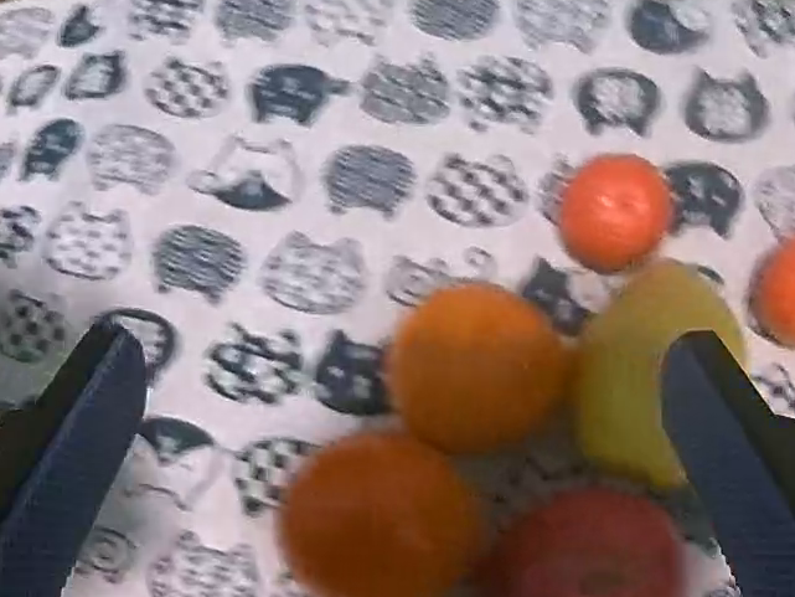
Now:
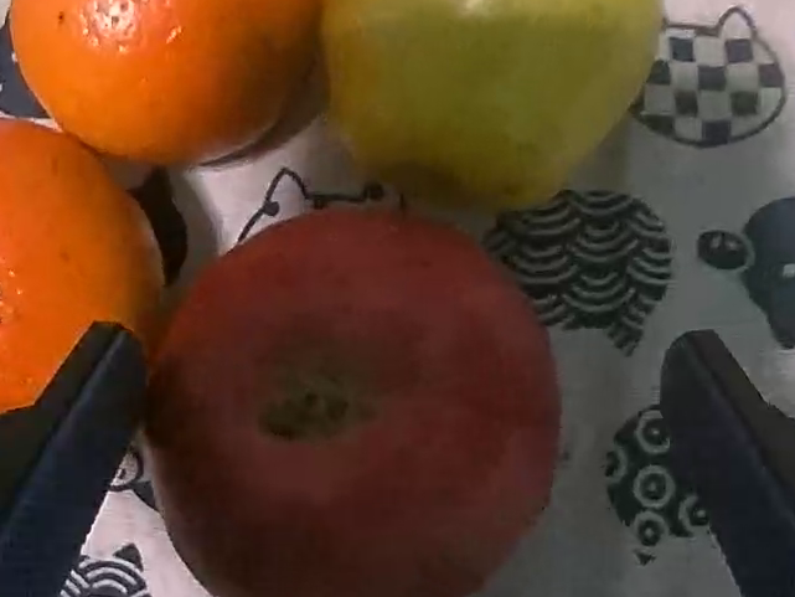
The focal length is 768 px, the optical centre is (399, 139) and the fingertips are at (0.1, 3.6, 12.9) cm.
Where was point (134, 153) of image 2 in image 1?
[460, 452]
